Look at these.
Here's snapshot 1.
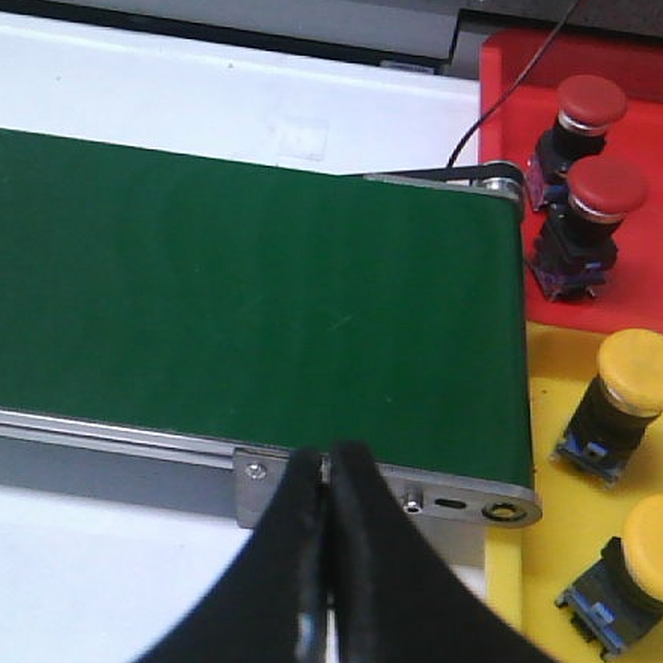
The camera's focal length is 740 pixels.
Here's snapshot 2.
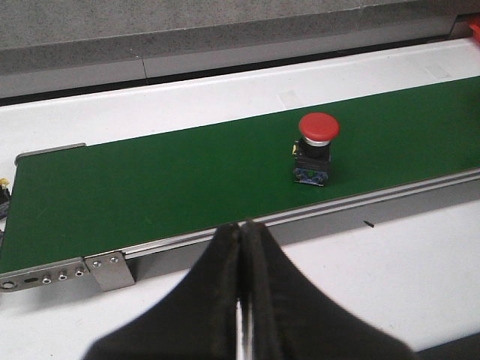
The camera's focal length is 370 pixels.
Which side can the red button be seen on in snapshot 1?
right
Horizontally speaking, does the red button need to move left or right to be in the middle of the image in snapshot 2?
left
